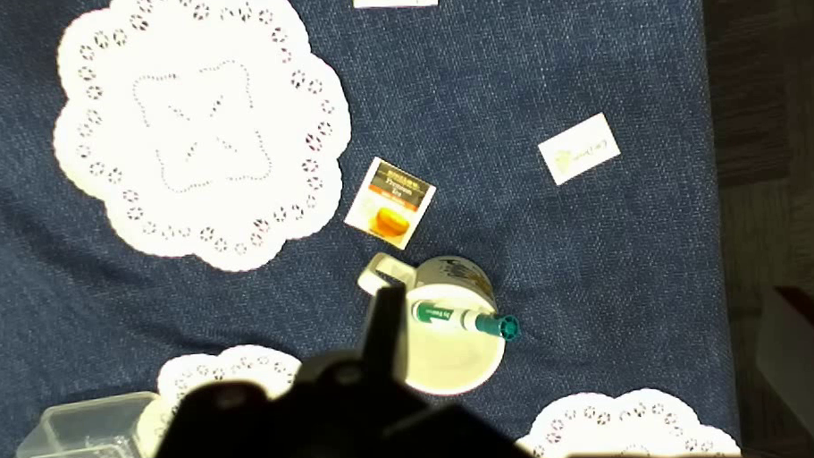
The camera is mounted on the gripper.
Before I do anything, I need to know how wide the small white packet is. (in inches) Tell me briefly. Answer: My estimate is 1.5 inches.
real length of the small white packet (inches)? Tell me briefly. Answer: It's about 2.3 inches long.
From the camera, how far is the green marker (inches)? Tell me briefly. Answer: Its depth is about 20.0 inches.
